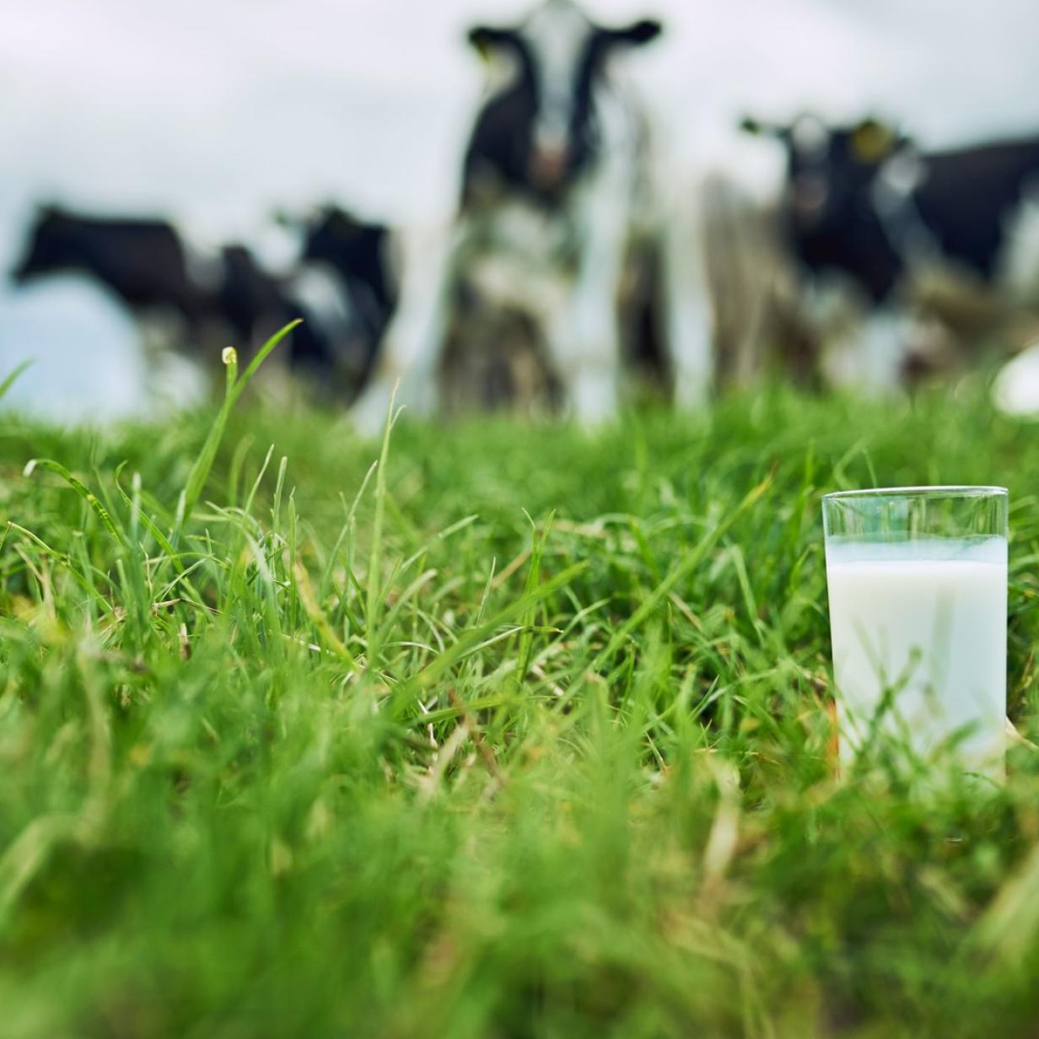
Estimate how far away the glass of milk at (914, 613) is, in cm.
85.1
